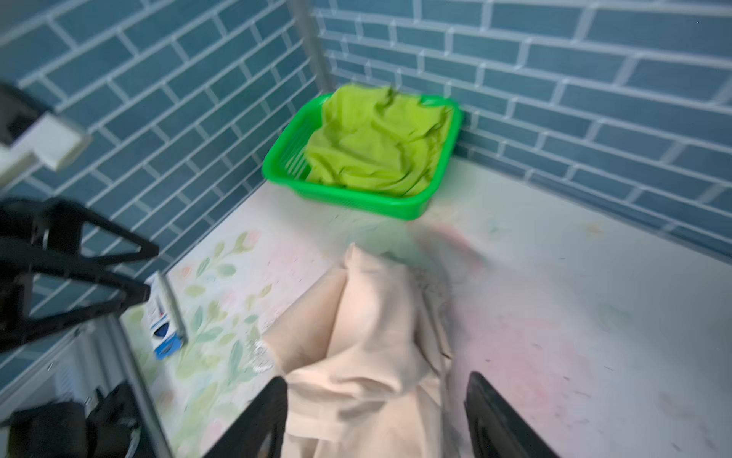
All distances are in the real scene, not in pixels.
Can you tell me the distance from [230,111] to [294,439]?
2.029 ft

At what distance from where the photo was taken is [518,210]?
0.476m

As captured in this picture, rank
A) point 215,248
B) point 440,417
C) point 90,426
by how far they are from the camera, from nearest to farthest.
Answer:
point 440,417 < point 90,426 < point 215,248

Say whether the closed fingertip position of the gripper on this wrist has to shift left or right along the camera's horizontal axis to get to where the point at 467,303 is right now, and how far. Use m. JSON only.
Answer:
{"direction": "right", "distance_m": 0.154}

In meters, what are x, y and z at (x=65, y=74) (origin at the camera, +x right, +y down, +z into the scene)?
(-0.469, -0.235, 0.397)

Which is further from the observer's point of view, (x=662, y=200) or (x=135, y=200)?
(x=135, y=200)

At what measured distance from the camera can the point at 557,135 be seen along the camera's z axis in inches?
16.84

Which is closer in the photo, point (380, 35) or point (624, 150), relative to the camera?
point (624, 150)

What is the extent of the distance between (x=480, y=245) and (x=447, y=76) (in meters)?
0.304

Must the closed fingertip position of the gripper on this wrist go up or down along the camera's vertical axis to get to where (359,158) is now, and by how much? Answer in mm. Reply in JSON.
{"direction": "up", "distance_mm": 195}

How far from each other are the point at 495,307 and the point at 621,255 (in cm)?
20.9

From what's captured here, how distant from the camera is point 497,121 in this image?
482 mm

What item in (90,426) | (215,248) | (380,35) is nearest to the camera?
(90,426)

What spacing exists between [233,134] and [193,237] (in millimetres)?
265

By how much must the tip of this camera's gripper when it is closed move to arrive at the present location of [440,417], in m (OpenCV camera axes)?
(0.080, 0.143, 0.204)

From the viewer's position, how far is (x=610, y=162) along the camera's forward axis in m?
0.402

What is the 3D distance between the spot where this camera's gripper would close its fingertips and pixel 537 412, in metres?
0.351

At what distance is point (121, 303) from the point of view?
180 millimetres

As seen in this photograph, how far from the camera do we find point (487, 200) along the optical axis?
1.640 feet

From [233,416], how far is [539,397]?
444 mm

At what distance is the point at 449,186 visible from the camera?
53.7 centimetres

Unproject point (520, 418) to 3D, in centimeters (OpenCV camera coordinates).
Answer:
(4.1, 4.7, 7.2)

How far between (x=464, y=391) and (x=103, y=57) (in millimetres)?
734

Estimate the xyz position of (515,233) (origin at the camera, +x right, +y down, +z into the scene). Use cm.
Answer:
(25.3, -0.8, 45.5)

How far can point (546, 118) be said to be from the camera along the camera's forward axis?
1.384 feet

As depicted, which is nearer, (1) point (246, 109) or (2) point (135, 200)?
(2) point (135, 200)

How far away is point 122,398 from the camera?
0.447 m
